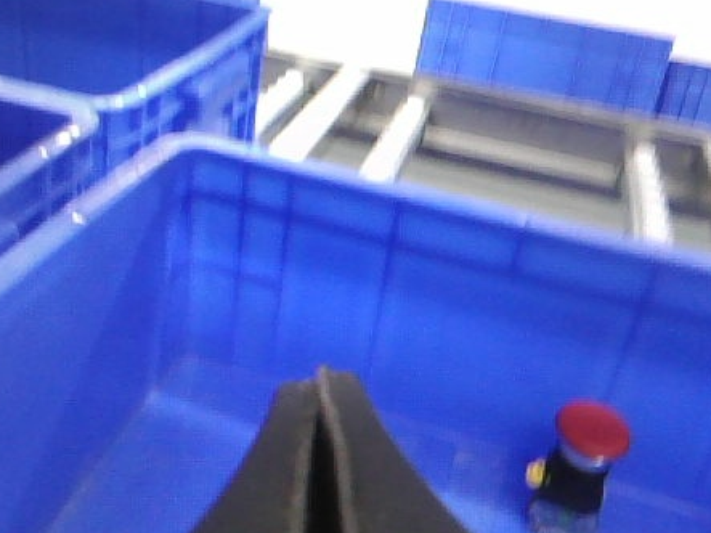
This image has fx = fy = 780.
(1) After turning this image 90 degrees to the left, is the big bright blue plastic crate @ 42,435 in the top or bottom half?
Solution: bottom
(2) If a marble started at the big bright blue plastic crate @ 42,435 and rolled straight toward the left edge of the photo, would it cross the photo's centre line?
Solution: no
